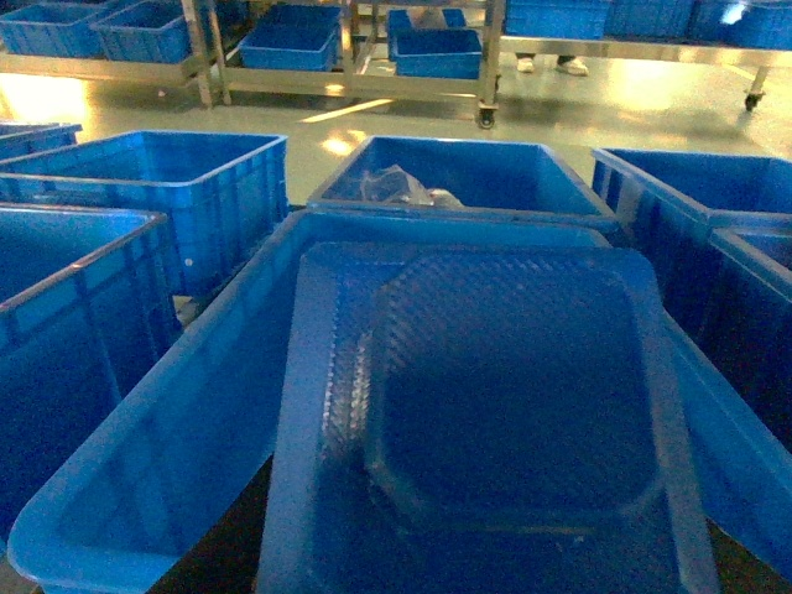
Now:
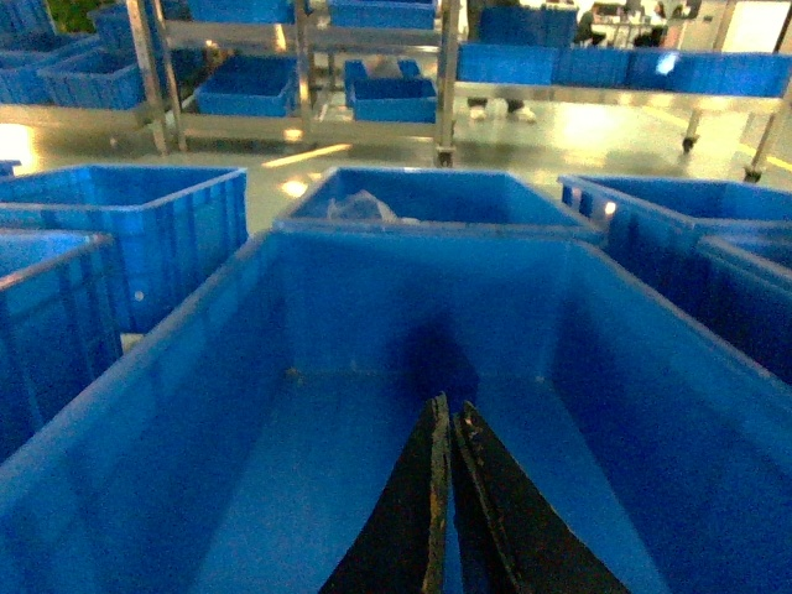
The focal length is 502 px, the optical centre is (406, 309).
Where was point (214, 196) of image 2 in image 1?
[256, 166]
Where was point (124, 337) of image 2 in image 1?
[176, 298]
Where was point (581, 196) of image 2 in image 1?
[611, 174]
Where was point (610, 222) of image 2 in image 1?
[638, 202]
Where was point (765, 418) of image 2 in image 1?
[710, 416]
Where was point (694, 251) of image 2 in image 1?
[707, 243]
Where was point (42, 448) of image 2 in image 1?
[126, 413]
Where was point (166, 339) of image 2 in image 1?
[213, 323]
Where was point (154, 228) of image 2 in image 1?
[201, 201]
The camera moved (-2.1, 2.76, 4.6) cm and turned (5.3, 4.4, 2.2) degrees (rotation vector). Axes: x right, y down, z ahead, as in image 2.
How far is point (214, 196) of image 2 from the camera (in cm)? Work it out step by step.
In image 1: (256, 166)
Lens distortion: small
Without the rotation = (256, 166) rotated by (-5.3, -4.4, -2.2) degrees = (212, 219)
Shift in y = 219 - 196 = 23 px
Pixels from centre = 219 - 309 = -90 px
Depth = (focal length * move down - pixels from centre * move ahead) / shift = (502 * 2.76 - (-90) * 4.6) / 23 = (1385.52 - (-414)) / 23 = 1799.52 / 23 = 78.2 cm
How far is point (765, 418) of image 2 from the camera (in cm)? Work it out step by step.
In image 1: (710, 416)
Lens distortion: small
Without the rotation = (710, 416) rotated by (-5.3, -4.4, -2.2) degrees = (670, 449)
Shift in x = 670 - 765 = -95 px
Pixels from centre = 670 - 406 = 264 px
Depth = (focal length * move right - pixels from centre * move ahead) / shift = (502 * (-2.1) - 264 * 4.6) / (-95) = (-1054.2 - 1214.4) / (-95) = -2268.6 / (-95) = 23.9 cm
